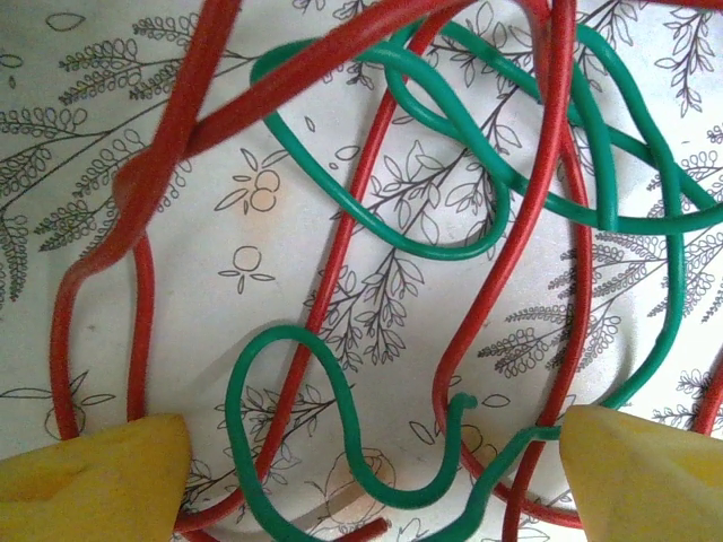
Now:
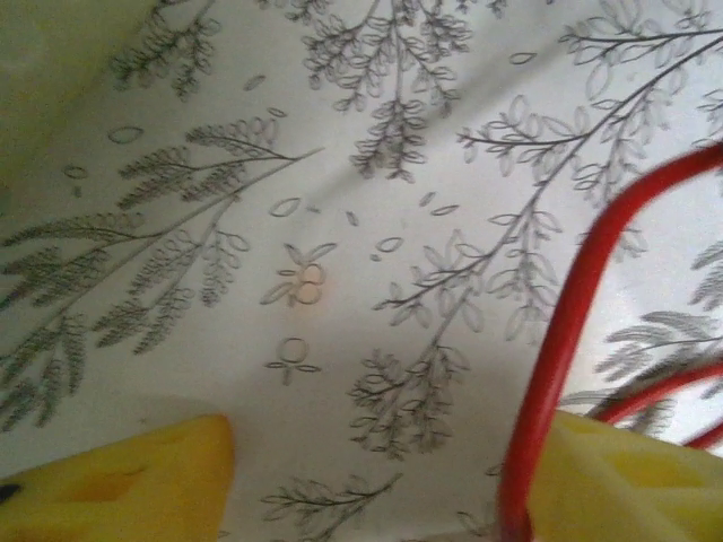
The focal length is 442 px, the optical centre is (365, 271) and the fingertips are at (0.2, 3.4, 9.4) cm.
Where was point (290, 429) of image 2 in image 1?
[244, 338]
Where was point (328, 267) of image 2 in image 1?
[284, 173]
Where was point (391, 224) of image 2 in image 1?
[350, 131]
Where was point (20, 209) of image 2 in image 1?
out of view
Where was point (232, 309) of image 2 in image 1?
[184, 215]
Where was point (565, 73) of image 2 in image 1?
out of view
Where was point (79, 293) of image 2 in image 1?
[18, 192]
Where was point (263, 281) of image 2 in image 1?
[217, 186]
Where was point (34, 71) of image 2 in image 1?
out of view
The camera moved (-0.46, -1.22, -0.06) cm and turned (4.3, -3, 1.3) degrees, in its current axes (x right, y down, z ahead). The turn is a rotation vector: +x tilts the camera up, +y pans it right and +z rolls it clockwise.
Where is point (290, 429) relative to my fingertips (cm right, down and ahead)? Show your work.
In image 1: (244, 338)
Lens distortion: small
Corrected for the turn = (244, 338) rotated by (-4.3, 3, -1.3) degrees = (269, 374)
Shift in y = 374 - 429 = -55 px
Pixels from centre = 374 - 271 = 103 px
Depth = (focal length · move down - pixels from centre · move ahead) / shift = (442 · (-1.22) - 103 · (-0.06)) / (-55) = (-539.24 - (-6.18)) / (-55) = -533.06 / (-55) = 9.7 cm
Right of the camera = (x - centre x) · depth / focal length = (290 - 365) · 9.7 / 442 = -1.6 cm
Down from the camera = (y - centre y) · depth / focal length = (429 - 271) · 9.7 / 442 = 3.5 cm
From the fingertips = (right, down, depth) - fingertips = (-1.6, 3.5, 9.7) - (0.2, 3.4, 9.4) = (-1.8, 0.1, 0.3) cm
If I closed now, would that point be between the fingertips? yes
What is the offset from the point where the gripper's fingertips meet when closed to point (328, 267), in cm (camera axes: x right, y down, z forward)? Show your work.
In image 1: (284, 173)
Lens distortion: small
Corrected for the turn = (284, 173) rotated by (-4.3, 3, -1.3) degrees = (307, 210)
Shift in y = 210 - 267 = -57 px
Pixels from centre = 210 - 271 = -61 px
Depth = (focal length · move down - pixels from centre · move ahead) / shift = (442 · (-1.22) - (-61) · (-0.06)) / (-57) = (-539.24 - 3.66) / (-57) = -542.9 / (-57) = 9.5 cm
Right of the camera = (x - centre x) · depth / focal length = (328 - 365) · 9.5 / 442 = -0.8 cm
Down from the camera = (y - centre y) · depth / focal length = (267 - 271) · 9.5 / 442 = -0.1 cm
From the fingertips = (right, down, depth) - fingertips = (-0.8, -0.1, 9.5) - (0.2, 3.4, 9.4) = (-1.0, -3.5, 0.1) cm
If I closed now, would that point be between the fingertips? no
